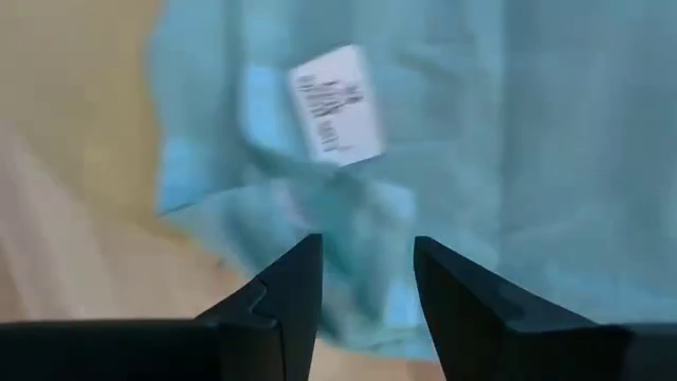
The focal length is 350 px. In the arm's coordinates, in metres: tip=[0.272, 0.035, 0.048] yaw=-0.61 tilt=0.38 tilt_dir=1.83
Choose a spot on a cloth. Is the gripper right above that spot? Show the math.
Cloth: pixel (360, 201)
Where the gripper would land: (396, 221)
Offset right in the picture ≈ -0.017 m
Offset up in the picture ≈ 0.009 m
Picture right, in the arm's axes = (cos(yaw), sin(yaw)) = (cos(-0.61), sin(-0.61)) = (0.820, -0.573)
Picture up, in the arm's axes = (-sin(yaw), cos(yaw)) = (0.573, 0.820)
Move = offset right × picture right + offset up × picture up = -0.017 × (0.820, -0.573) + 0.009 × (0.573, 0.820) = (-0.009, 0.017) m
Target = tip + move = (0.272, 0.035) + (-0.009, 0.017) = (0.263, 0.052) m
Length of the move = √((-0.009)² + 0.017²) = 0.019 m
Lined up (within 0.02 m)? 0.019 < 0.02, so yes
